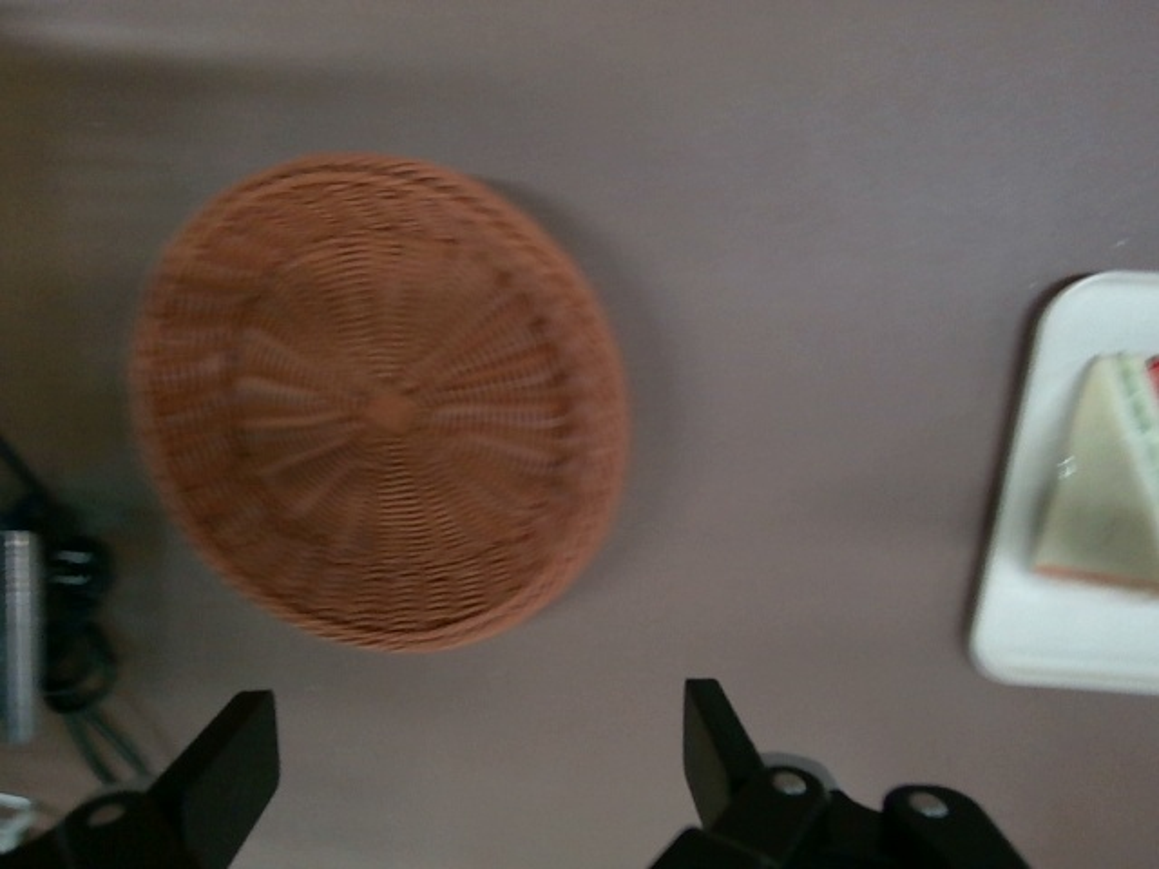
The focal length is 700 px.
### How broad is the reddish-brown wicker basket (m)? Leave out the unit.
0.29

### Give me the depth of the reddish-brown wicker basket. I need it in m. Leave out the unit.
0.44

